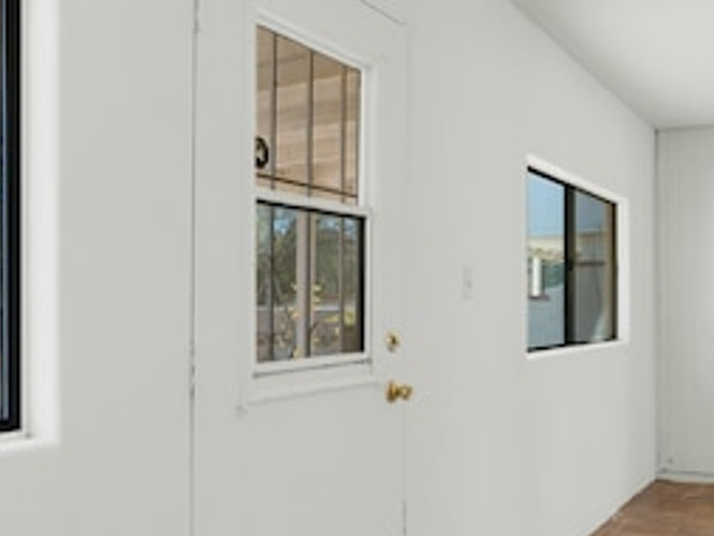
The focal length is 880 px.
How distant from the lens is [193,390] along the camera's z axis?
2065mm

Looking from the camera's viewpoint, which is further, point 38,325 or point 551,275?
point 551,275

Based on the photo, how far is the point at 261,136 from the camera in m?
2.36

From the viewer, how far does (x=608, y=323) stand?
208 inches

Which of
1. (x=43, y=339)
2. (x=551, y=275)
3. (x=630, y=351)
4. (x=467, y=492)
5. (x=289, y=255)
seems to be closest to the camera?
(x=43, y=339)

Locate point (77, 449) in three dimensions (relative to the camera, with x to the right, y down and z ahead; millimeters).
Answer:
(-531, 356, 1785)

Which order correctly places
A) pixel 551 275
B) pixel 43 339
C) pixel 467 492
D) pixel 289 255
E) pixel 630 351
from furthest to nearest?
pixel 630 351 > pixel 551 275 > pixel 467 492 > pixel 289 255 > pixel 43 339

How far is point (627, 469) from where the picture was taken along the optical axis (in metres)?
5.30

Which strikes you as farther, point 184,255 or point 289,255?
point 289,255

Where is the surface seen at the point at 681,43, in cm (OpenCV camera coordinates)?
(160, -110, 422)

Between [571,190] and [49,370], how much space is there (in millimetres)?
3527

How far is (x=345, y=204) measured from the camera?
2.66 meters

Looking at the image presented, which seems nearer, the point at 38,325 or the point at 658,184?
the point at 38,325

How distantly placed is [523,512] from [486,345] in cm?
84

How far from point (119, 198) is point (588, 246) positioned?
3.68 m

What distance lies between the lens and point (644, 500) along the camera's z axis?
535cm

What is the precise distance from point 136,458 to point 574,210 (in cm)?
342

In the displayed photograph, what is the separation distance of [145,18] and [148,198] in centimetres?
38

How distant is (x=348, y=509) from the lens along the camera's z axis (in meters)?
2.58

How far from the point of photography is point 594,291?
16.8 feet

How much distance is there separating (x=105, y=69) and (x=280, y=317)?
82cm

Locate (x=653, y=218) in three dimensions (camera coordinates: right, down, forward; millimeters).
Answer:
(2115, -350, 6073)

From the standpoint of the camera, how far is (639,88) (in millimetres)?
5085
